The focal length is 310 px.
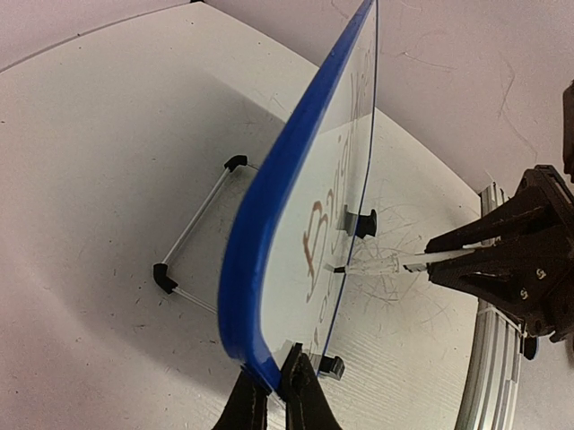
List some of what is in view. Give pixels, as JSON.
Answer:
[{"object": "wire stand", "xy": [196, 217]}]

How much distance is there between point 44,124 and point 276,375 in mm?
341

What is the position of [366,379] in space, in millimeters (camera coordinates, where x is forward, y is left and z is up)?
(244, -80, -156)

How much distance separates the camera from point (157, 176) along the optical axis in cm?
27.7

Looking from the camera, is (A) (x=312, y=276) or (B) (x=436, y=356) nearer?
(A) (x=312, y=276)

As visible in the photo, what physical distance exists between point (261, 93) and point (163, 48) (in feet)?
0.552

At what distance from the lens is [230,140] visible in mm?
337

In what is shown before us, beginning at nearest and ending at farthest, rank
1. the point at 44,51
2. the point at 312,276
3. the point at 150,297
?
1. the point at 312,276
2. the point at 150,297
3. the point at 44,51

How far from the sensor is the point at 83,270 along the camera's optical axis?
8.08 inches

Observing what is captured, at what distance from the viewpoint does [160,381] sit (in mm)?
186

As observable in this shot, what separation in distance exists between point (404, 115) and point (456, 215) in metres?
0.215

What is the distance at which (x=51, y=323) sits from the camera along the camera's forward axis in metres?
0.173

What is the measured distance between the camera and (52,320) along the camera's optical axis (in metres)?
0.175

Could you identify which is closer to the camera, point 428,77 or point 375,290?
point 375,290

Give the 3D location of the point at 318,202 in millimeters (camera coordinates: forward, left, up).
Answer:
(82, -11, 2)

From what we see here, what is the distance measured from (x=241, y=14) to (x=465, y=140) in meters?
0.523

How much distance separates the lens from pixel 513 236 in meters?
0.132

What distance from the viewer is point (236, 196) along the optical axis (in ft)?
0.980
